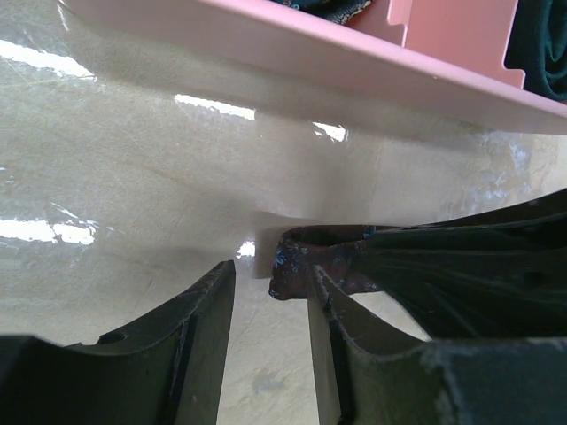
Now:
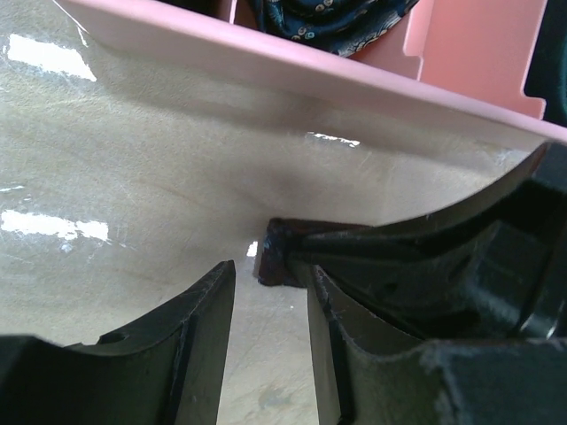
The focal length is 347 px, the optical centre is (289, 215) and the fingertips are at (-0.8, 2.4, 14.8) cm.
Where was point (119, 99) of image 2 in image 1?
[103, 79]
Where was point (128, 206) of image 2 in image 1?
[114, 188]
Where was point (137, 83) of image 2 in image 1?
[121, 62]
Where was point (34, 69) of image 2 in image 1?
[13, 47]
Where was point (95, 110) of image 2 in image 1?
[78, 89]
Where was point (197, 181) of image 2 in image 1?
[184, 162]
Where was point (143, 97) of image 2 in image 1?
[128, 77]
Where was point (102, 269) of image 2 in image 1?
[89, 253]
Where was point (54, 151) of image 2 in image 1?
[37, 132]
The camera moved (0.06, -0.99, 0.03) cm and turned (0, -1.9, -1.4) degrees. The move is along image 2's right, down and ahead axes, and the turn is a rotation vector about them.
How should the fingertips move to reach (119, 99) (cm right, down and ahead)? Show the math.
Match in image 1: (103, 79)
Lens distortion: small
With the camera's turn undone = (103, 79) rotated by (0, 1.9, 1.4) degrees = (121, 77)
Shift in y = 77 − 99 = -22 px
Pixels from centre = 77 − 215 = -138 px
Depth = (focal length × move down − pixels from centre × move ahead) / shift = (347 × (-0.99) − (-138) × 0.03) / (-22) = (-343.53 − (-4.14)) / (-22) = -339.39 / (-22) = 15.4 cm
Right of the camera = (x − centre x) × depth / focal length = (119 − 289) × 15.4 / 347 = -7.5 cm
Down from the camera = (y − centre y) × depth / focal length = (99 − 215) × 15.4 / 347 = -5.1 cm
From the fingertips = (right, down, depth) − fingertips = (-7.5, -5.1, 15.4) − (-0.8, 2.4, 14.8) = (-6.7, -7.5, 0.6) cm
Between the fingers? no
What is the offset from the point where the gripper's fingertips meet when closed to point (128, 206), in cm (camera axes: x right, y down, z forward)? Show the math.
Match in image 1: (114, 188)
Lens distortion: small
With the camera's turn undone = (114, 188) rotated by (0, 1.9, 1.4) degrees = (129, 184)
Shift in y = 184 − 206 = -22 px
Pixels from centre = 184 − 215 = -31 px
Depth = (focal length × move down − pixels from centre × move ahead) / shift = (347 × (-0.99) − (-31) × 0.03) / (-22) = (-343.53 − (-0.93)) / (-22) = -342.6 / (-22) = 15.6 cm
Right of the camera = (x − centre x) × depth / focal length = (128 − 289) × 15.6 / 347 = -7.2 cm
Down from the camera = (y − centre y) × depth / focal length = (206 − 215) × 15.6 / 347 = -0.4 cm
From the fingertips = (right, down, depth) − fingertips = (-7.2, -0.4, 15.6) − (-0.8, 2.4, 14.8) = (-6.4, -2.8, 0.8) cm
Between the fingers? no
